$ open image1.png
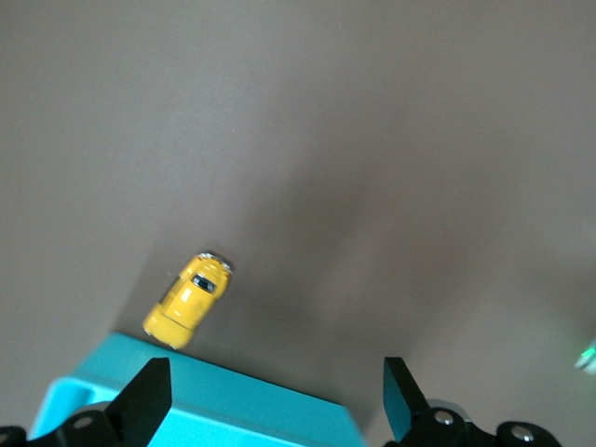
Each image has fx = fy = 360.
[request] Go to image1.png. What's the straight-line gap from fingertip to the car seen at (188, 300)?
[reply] 8.9 inches.
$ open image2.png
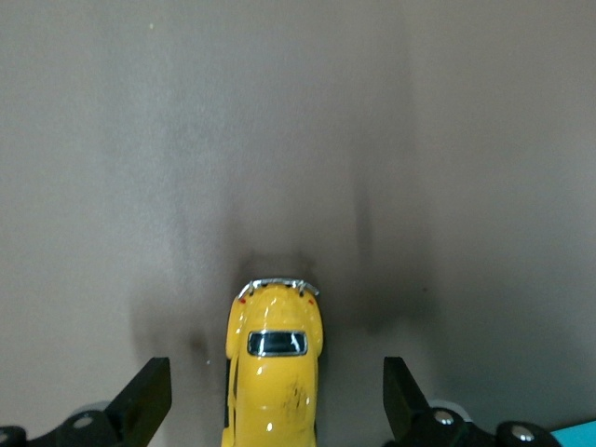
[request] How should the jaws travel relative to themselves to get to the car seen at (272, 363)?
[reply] 0.1 inches to the left, 0.3 inches up and 0.7 inches back.
